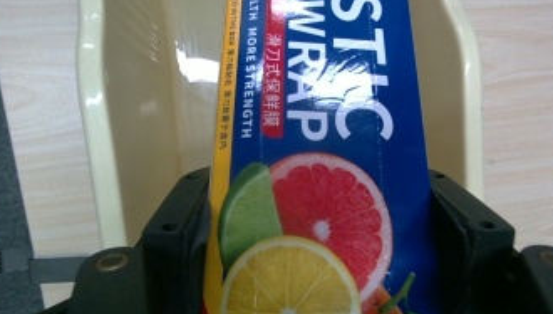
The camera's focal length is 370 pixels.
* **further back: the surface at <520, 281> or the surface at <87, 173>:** The surface at <87, 173>
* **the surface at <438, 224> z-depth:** 8.4 centimetres
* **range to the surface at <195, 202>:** 8.4 centimetres
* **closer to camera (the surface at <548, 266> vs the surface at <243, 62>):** The surface at <548, 266>
